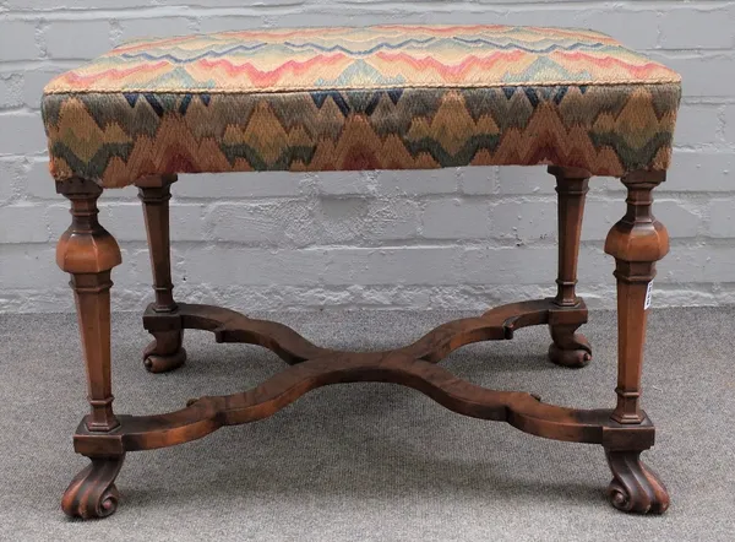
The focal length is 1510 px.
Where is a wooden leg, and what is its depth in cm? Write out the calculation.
Pixel: (632, 314)
Endpoints: (632, 510), (637, 172)
Apparent size = √((637 - 632)² + (510 - 172)²) = 338 px
True size ≈ 34.3 cm
Depth = focal length × true size / apparent size = 1510 × 34.3 / 338 = 153.2 cm
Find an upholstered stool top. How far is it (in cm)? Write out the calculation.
Pixel: (361, 104)
Endpoints: (43, 109), (680, 90)
Apparent size = √((680 - 43)² + (109 - 90)²) = 637 px
True size ≈ 61.7 cm
Depth = focal length × true size / apparent size = 1510 × 61.7 / 637 = 146.3 cm
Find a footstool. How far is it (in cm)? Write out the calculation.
Pixel: (361, 129)
Endpoints: (72, 212), (651, 198)
Apparent size = √((651 - 72)² + (212 - 198)²) = 579 px
True size ≈ 56.6 cm
Depth = focal length × true size / apparent size = 1510 × 56.6 / 579 = 147.6 cm
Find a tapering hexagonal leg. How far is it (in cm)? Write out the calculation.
Pixel: (566, 276)
Endpoints: (569, 364), (571, 168)
Apparent size = √((571 - 569)² + (364 - 168)²) = 196 px
True size ≈ 24.6 cm
Depth = focal length × true size / apparent size = 1510 × 24.6 / 196 = 189.5 cm
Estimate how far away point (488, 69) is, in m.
1.466
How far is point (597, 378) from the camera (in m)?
1.900
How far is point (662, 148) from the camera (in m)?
1.470
